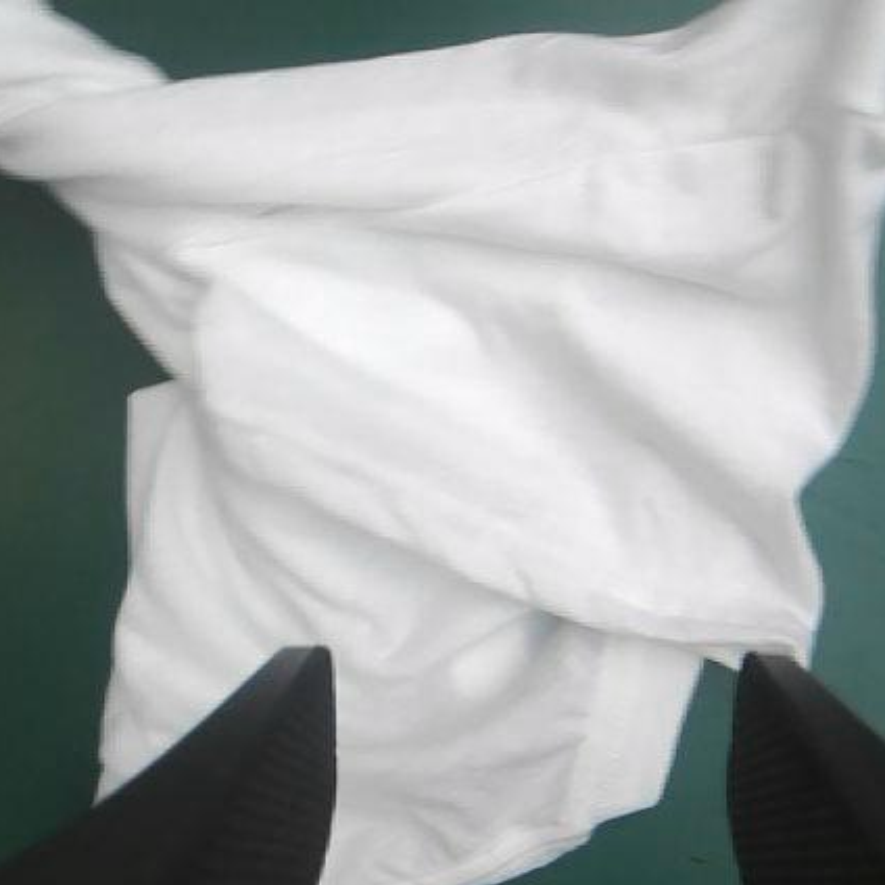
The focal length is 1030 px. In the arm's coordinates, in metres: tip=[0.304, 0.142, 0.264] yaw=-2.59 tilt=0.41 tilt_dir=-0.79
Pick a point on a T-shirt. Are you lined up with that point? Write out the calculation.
T-shirt: at (483, 374)
Where the gripper would land: (582, 591)
Offset right in the image: about -0.029 m
Offset up in the image: about 0.061 m
Image right, in the arm's axes = (cos(yaw), sin(yaw)) = (cos(-2.59), sin(-2.59)) = (-0.852, -0.524)
Image up, in the arm's axes = (-sin(yaw), cos(yaw)) = (0.524, -0.852)
Move = offset right * image right + offset up * image up = -0.029 * (-0.852, -0.524) + 0.061 * (0.524, -0.852) = (0.057, -0.037) m
Goal = tip + move = (0.304, 0.142) + (0.057, -0.037) = (0.361, 0.105) m
Length of the move = sqrt(0.057^2 + (-0.037)^2) = 0.068 m
Lined up (within 0.02 m)? 0.068 >= 0.02, so no
